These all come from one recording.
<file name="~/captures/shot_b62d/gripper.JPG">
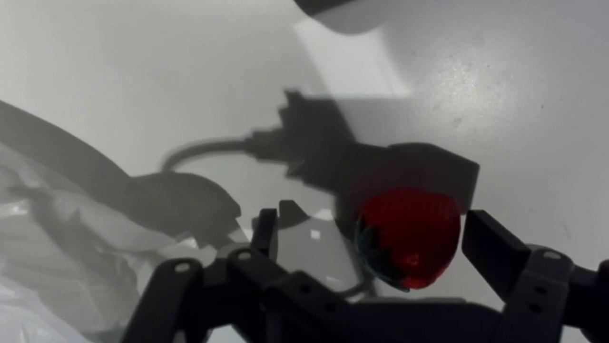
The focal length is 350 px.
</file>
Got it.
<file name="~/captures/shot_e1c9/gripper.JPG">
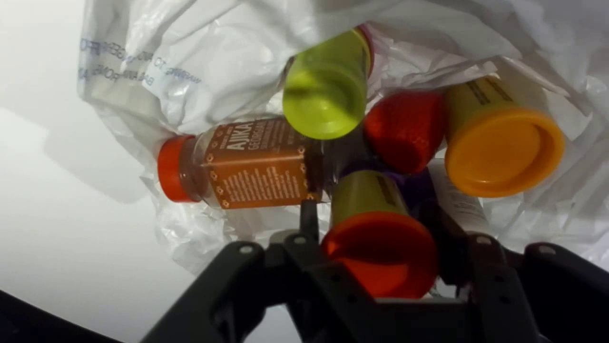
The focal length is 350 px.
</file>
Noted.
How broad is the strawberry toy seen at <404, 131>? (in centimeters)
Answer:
roughly 4.1 cm
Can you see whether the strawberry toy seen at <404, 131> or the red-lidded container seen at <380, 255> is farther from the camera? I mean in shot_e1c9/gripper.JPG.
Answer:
The strawberry toy is the farther one.
